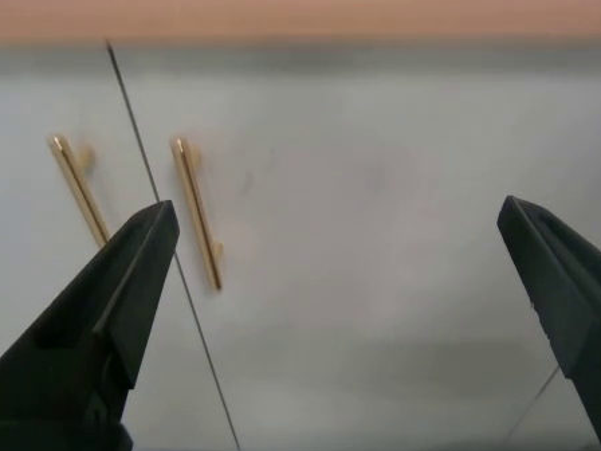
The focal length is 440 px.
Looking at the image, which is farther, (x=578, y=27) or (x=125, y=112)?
(x=125, y=112)

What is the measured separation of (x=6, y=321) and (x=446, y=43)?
508 millimetres

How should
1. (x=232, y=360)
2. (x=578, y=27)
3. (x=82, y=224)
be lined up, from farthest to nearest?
(x=232, y=360) > (x=82, y=224) > (x=578, y=27)

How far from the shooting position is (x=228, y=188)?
32.6 centimetres

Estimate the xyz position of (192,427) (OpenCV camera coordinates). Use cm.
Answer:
(-16.8, 31.4, 66.9)

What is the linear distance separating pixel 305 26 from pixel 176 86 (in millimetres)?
89

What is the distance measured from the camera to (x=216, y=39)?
0.24 metres

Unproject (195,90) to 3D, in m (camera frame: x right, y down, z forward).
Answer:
(-0.065, -0.083, 0.271)

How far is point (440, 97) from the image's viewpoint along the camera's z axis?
0.27 m

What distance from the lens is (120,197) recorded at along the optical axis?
33.8 centimetres

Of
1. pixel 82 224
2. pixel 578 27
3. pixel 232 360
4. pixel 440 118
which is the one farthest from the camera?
pixel 232 360

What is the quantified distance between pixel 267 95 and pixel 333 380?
0.39m

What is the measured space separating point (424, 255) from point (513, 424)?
0.41 m

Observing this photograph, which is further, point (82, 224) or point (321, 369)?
point (321, 369)

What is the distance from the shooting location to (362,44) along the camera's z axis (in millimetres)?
246

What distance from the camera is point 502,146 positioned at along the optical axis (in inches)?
11.42

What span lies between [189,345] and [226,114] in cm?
30.5

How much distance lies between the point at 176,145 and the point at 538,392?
52.5cm

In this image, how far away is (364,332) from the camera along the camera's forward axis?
0.46 metres

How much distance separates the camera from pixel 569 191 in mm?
314

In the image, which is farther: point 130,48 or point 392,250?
point 392,250

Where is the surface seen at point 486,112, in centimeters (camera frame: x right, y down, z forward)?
(11.7, -7.2, 27.2)

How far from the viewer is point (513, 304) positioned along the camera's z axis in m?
0.41
